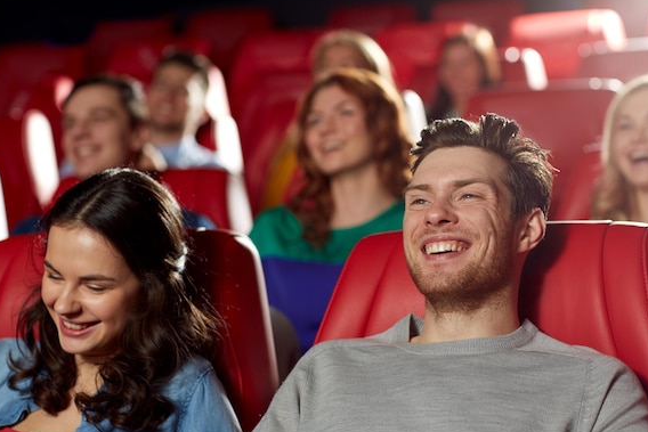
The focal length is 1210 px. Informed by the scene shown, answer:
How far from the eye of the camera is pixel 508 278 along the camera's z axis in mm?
1612

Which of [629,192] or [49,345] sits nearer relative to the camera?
[49,345]

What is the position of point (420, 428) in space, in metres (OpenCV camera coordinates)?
(0.12, 0.26, 1.48)

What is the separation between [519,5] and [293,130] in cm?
350

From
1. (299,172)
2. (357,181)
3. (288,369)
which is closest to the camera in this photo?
(288,369)

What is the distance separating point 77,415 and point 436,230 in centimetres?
58

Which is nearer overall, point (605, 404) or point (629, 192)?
point (605, 404)

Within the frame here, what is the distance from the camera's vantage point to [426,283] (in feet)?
5.27

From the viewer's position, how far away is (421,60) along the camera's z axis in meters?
5.58

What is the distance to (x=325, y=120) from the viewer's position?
9.13ft

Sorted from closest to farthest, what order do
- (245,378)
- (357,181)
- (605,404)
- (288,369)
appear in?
(605,404), (245,378), (288,369), (357,181)

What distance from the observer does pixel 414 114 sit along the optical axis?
374 centimetres

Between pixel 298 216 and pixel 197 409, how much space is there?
3.55ft

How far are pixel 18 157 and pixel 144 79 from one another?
244 centimetres

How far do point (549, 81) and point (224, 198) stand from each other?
276 centimetres

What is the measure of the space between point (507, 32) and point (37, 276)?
15.0 ft

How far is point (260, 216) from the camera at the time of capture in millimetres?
2723

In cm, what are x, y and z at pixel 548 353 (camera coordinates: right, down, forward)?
(28, 18, 154)

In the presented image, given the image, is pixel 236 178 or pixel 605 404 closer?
pixel 605 404

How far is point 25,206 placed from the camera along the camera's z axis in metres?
3.58

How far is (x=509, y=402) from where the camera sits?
147 centimetres

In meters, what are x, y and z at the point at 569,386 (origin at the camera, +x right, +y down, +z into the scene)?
(0.30, 0.21, 1.48)

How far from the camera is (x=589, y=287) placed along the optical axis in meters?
1.61
